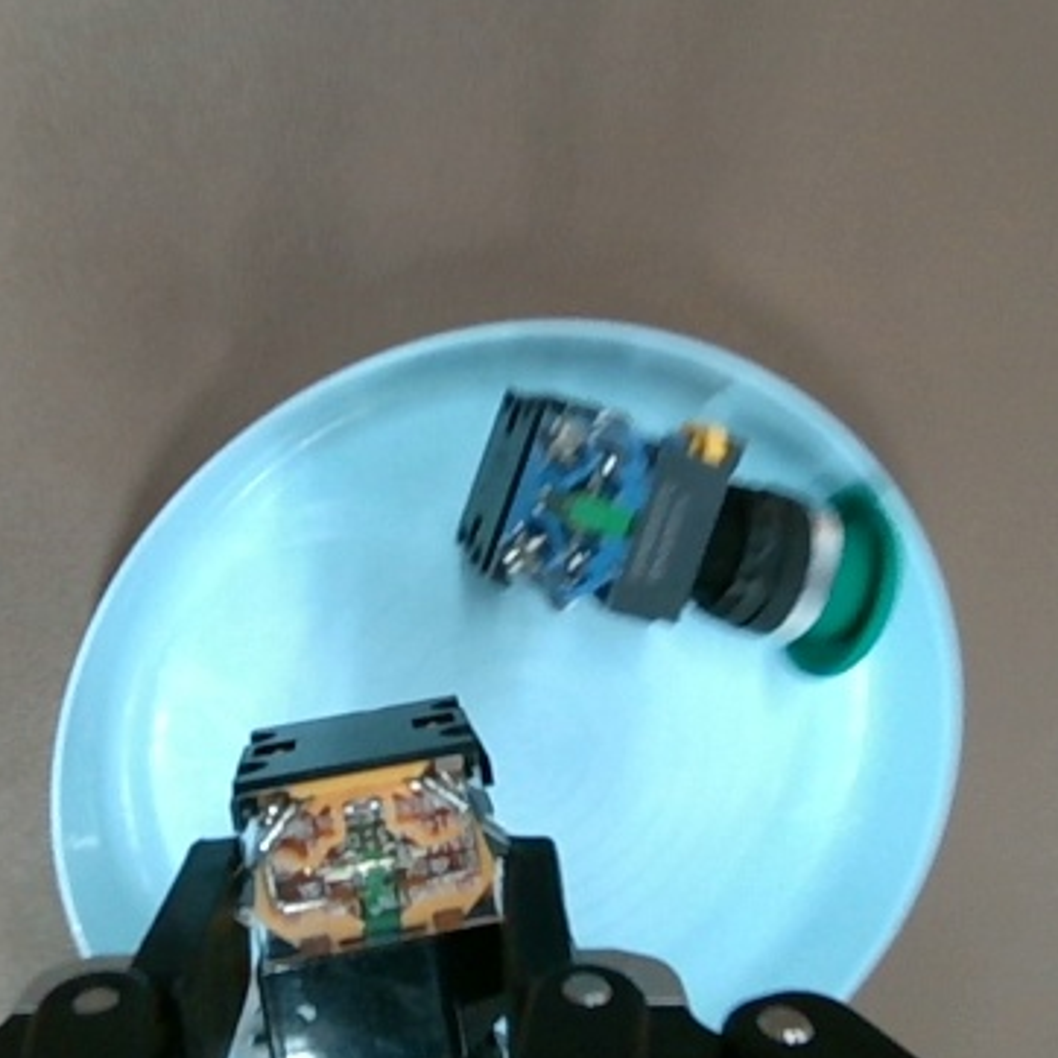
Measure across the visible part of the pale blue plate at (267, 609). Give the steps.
True size ≈ 17.4 cm
Edge pixels: (99, 610), (959, 703)
Apparent size = √((959 − 99)² + (703 − 610)²) = 865 px
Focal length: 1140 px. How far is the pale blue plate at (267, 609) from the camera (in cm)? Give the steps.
Depth = focal length × true size / apparent size = 1140 × 17.4 / 865 = 22.9 cm
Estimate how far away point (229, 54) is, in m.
0.204
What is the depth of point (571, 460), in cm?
20.2
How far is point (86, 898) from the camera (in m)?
0.218
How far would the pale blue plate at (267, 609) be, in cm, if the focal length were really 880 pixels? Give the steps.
Depth = focal length × true size / apparent size = 880 × 17.4 / 865 = 17.7 cm
